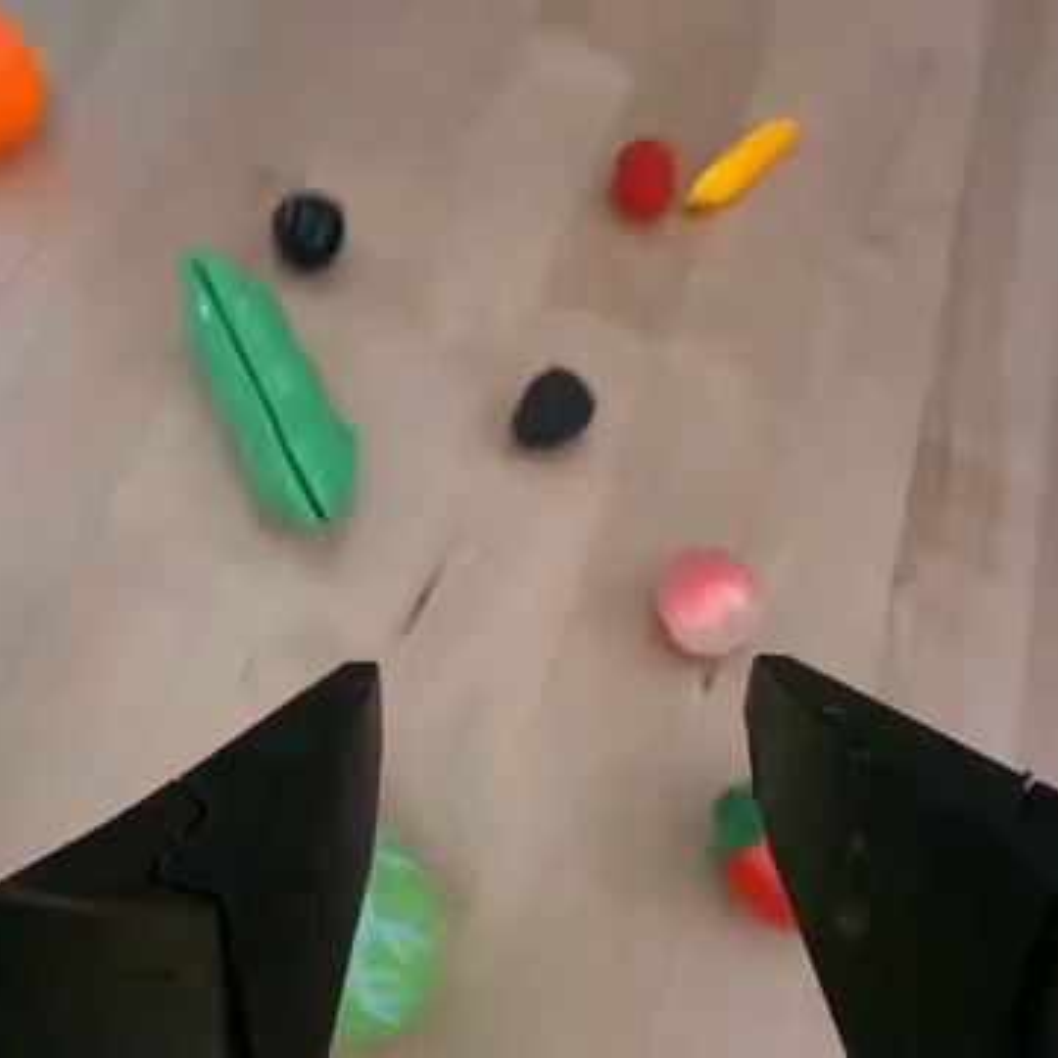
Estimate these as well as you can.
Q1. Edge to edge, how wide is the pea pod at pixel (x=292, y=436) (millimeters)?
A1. 28 mm

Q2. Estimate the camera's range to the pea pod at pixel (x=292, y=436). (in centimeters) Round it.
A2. 26 cm

